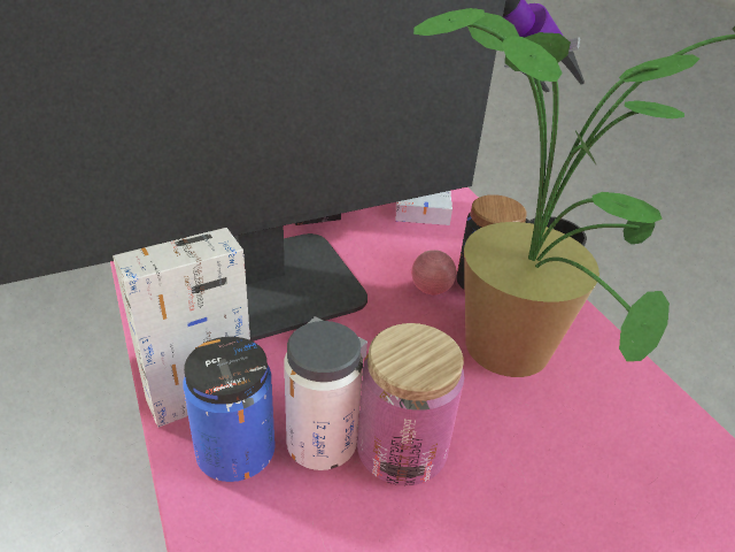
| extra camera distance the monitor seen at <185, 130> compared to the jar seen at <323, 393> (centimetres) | 10.5 |
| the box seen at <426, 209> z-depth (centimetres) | 91.4 |
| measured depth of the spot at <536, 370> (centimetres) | 69.1 |
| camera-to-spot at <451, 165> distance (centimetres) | 80.2 |
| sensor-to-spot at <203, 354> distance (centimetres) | 52.6 |
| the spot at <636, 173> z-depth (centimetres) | 250.9 |
